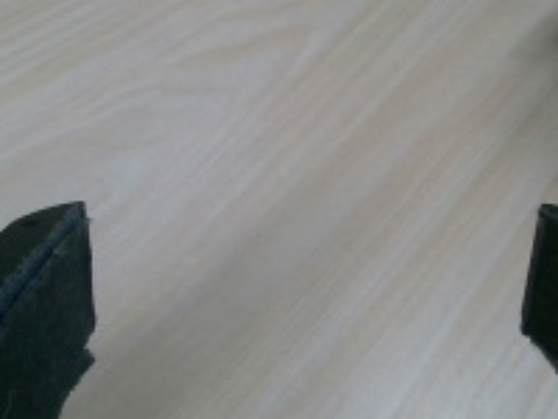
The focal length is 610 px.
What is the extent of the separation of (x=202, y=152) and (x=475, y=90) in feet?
0.49

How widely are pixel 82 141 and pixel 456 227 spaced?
15.5 centimetres

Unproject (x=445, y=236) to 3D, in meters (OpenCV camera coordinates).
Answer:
(0.068, 0.011, 0.253)

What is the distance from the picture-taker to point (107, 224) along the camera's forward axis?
21.1 cm

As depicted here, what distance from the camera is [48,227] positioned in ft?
0.28

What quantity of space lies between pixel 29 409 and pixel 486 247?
217 mm

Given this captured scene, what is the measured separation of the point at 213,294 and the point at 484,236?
0.12 meters

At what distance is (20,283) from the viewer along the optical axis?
0.07 metres

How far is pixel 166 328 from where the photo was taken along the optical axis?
200 millimetres

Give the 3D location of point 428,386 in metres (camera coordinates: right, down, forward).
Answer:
(0.053, 0.063, 0.218)

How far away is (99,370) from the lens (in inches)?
7.36

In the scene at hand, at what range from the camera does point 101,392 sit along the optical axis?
18.4 cm

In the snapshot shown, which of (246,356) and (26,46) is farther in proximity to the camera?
(26,46)

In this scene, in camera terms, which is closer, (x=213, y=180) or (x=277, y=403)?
(x=277, y=403)

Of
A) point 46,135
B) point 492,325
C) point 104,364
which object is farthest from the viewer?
point 492,325

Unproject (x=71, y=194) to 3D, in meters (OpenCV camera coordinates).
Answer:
(-0.074, -0.005, 0.211)

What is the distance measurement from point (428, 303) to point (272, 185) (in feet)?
0.25

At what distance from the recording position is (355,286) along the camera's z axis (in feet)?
0.75

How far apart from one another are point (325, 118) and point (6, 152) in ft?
0.43

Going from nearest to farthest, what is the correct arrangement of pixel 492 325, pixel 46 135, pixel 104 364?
pixel 104 364 < pixel 46 135 < pixel 492 325

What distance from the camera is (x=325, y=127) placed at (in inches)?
10.33

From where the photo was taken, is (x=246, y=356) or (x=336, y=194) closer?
(x=246, y=356)

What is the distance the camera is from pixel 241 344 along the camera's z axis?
205 mm
